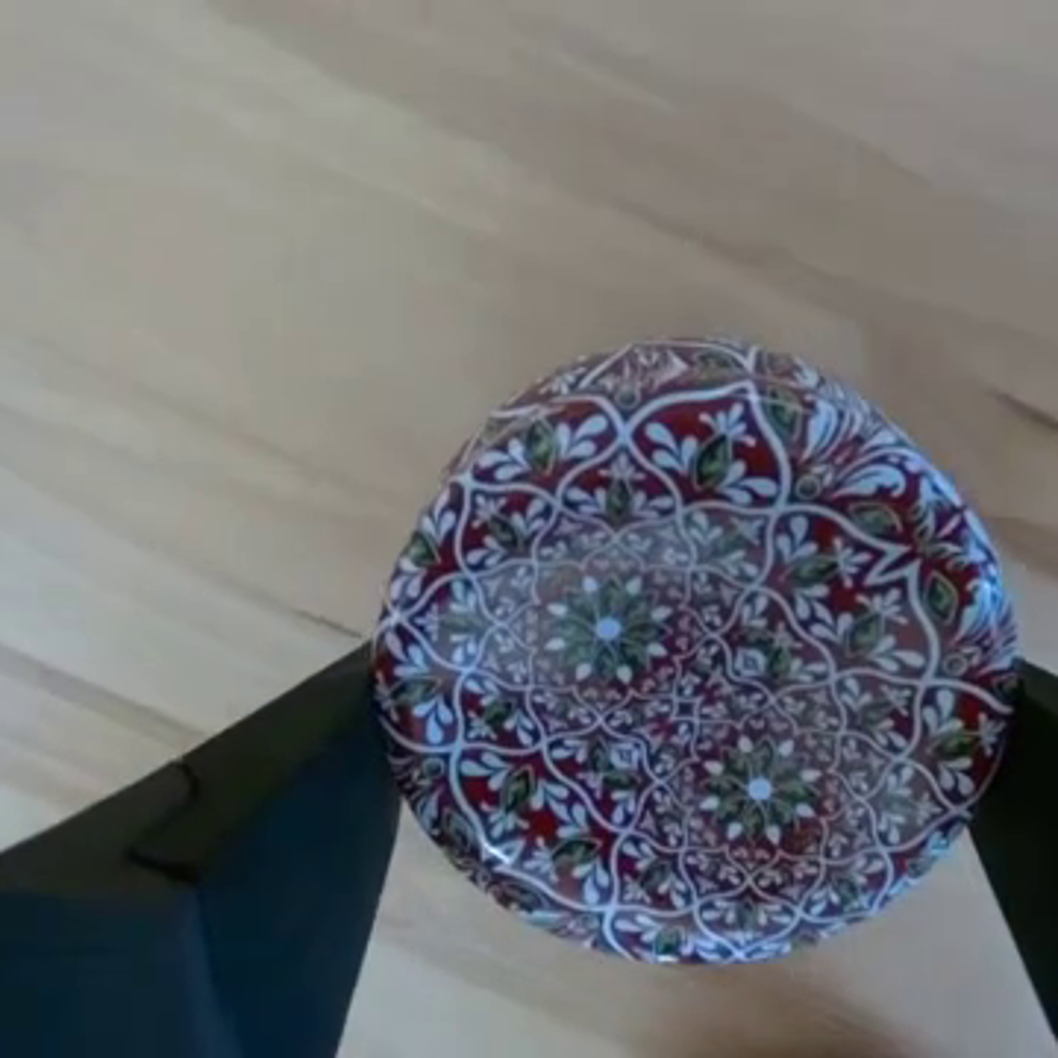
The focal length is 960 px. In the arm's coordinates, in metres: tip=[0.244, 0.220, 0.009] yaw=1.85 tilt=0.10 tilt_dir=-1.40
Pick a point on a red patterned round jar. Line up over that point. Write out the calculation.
Red patterned round jar: pixel (697, 662)
Going straight down, the gripper lands at: (691, 690)
Offset right in the picture: about 0.000 m
Offset up in the picture: about 0.012 m
Picture right, in the arm's axes = (cos(yaw), sin(yaw)) = (cos(1.85), sin(1.85)) = (-0.276, 0.961)
Picture up, in the arm's axes = (-sin(yaw), cos(yaw)) = (-0.961, -0.276)
Move = offset right * picture right + offset up * picture up = 0.000 * (-0.276, 0.961) + 0.012 * (-0.961, -0.276) = (-0.012, -0.003) m
Goal = tip + move = (0.244, 0.220) + (-0.012, -0.003) = (0.232, 0.217) m
Distance to move = sqrt((-0.012)^2 + (-0.003)^2) = 0.012 m
Lined up before the move (within 0.02 m)? 0.012 < 0.02, so yes
